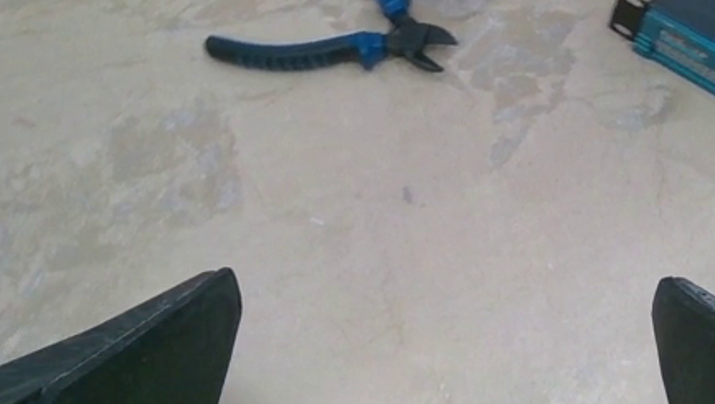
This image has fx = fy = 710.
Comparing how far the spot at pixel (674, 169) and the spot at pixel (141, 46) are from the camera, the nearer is the spot at pixel (674, 169).
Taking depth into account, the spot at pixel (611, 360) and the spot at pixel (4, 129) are 0.384 m apart.
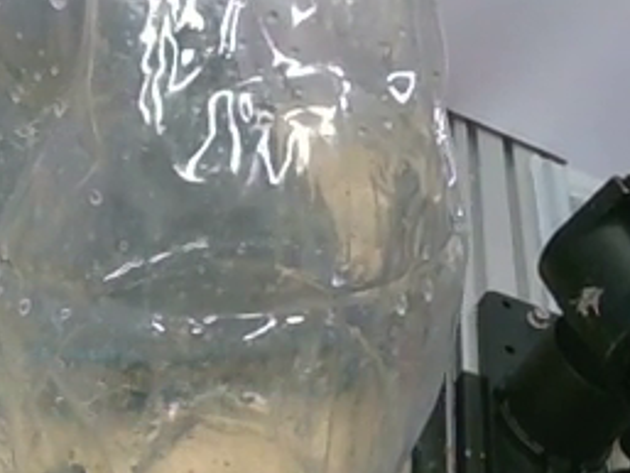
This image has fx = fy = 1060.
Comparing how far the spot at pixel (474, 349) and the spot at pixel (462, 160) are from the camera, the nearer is the spot at pixel (474, 349).
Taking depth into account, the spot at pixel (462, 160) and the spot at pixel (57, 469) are 0.690 m apart.
